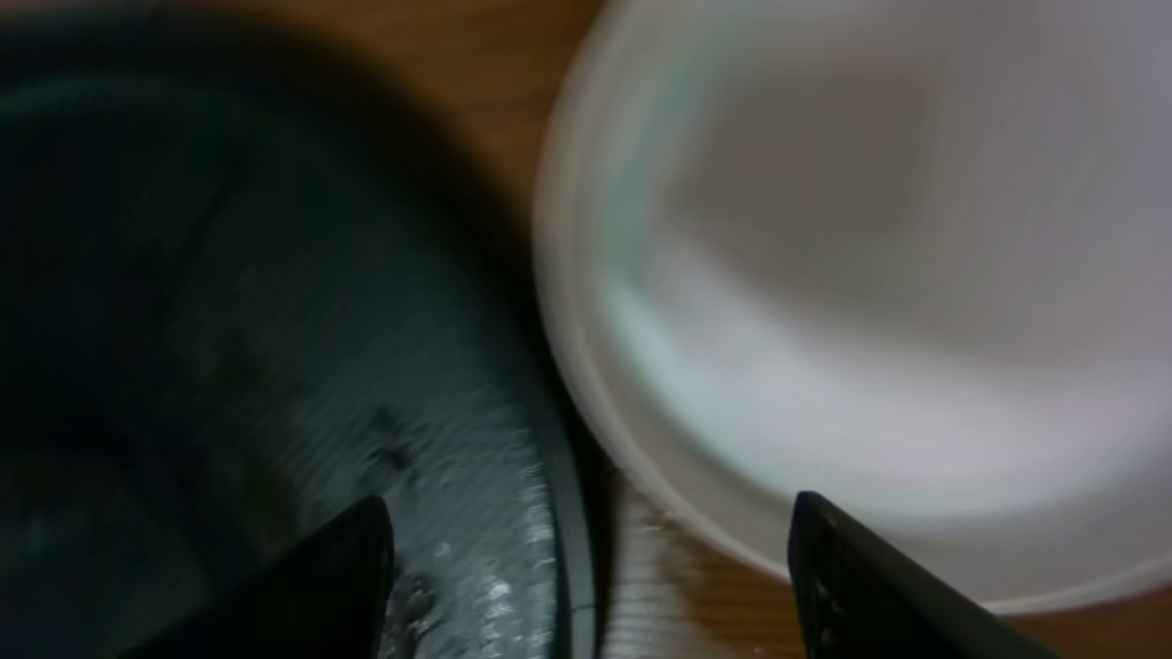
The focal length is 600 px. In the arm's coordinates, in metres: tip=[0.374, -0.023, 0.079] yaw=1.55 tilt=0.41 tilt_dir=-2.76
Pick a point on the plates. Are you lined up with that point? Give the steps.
Plates: at (861, 238)
Spot straight below the gripper: (625, 439)
Gap right in the picture: about 0.064 m
Gap up in the picture: about 0.055 m
Picture right, in the arm's axes = (cos(yaw), sin(yaw)) = (cos(1.55), sin(1.55)) = (0.021, 1.000)
Picture up, in the arm's axes = (-sin(yaw), cos(yaw)) = (-1.000, 0.021)
Move = gap right * picture right + gap up * picture up = 0.064 * (0.021, 1.000) + 0.055 * (-1.000, 0.021) = (-0.054, 0.065) m
Target = tip + move = (0.374, -0.023) + (-0.054, 0.065) = (0.320, 0.042) m
Distance to move = sqrt((-0.054)^2 + 0.065^2) = 0.085 m
Lined up (within 0.02 m)? 0.085 >= 0.02, so no
